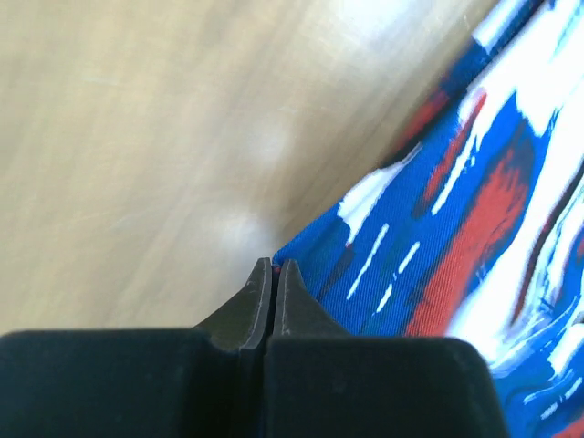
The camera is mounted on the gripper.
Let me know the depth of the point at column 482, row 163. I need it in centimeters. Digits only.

19.1

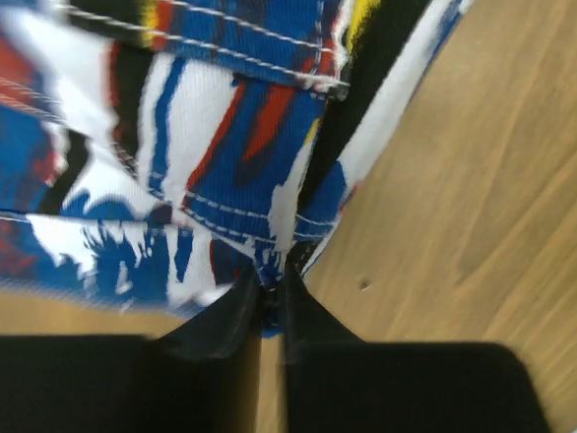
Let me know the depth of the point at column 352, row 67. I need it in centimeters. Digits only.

11.8

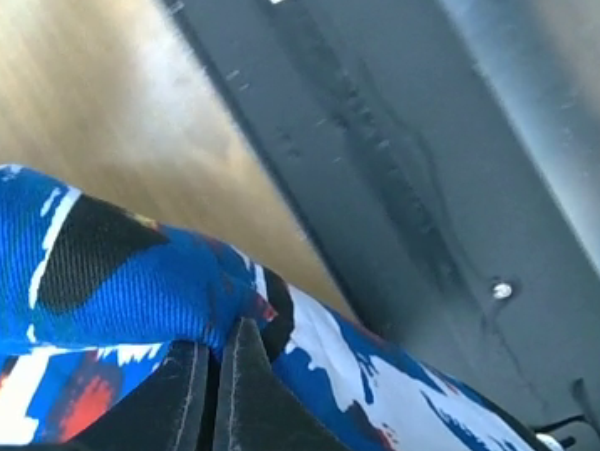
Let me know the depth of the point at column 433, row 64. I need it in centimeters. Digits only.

36.2

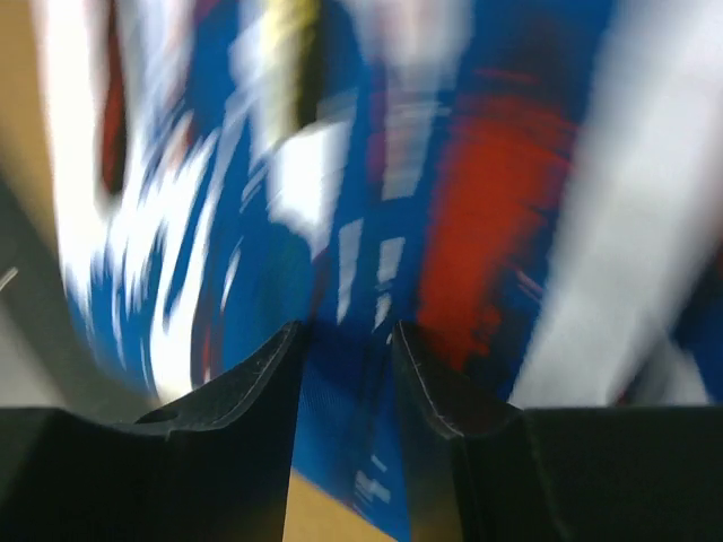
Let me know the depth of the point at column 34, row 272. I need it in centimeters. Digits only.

27.5

